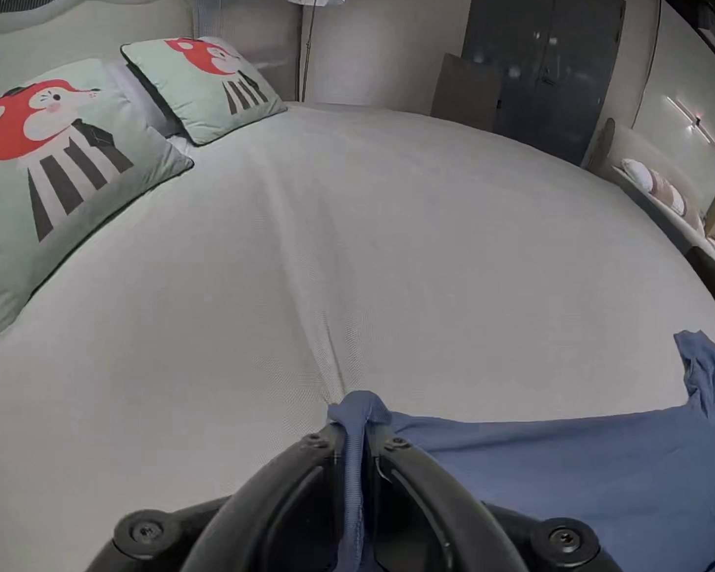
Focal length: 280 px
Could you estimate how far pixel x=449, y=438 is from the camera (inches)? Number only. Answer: 6
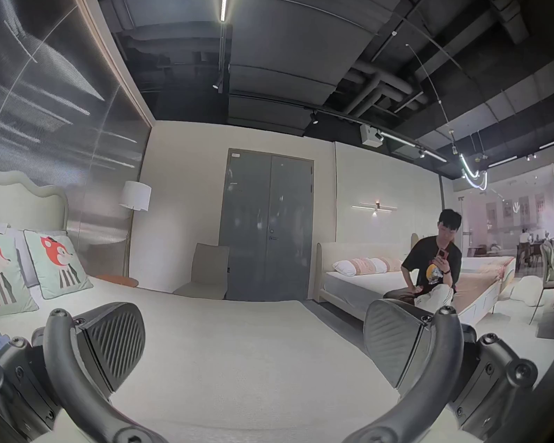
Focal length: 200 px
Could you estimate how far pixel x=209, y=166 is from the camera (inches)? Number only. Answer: 111
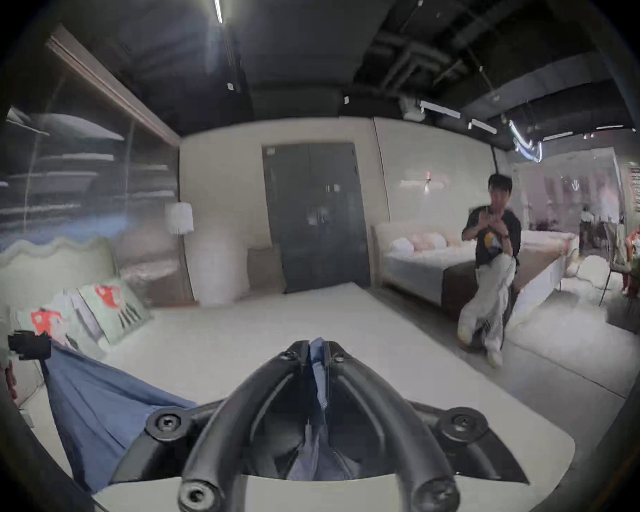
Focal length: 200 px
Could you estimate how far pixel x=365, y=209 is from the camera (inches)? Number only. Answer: 118
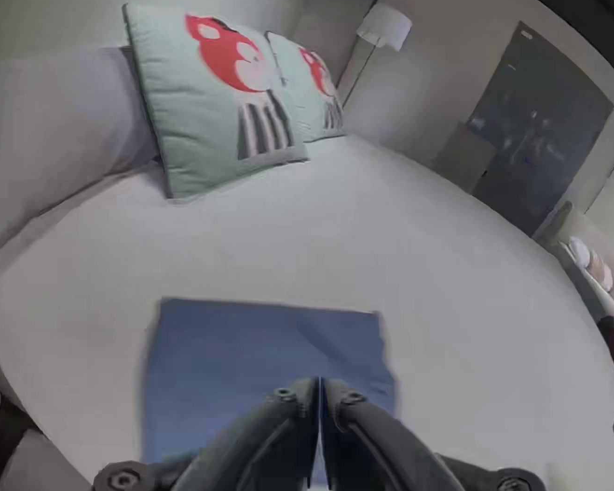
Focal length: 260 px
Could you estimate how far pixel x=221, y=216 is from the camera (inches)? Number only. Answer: 15
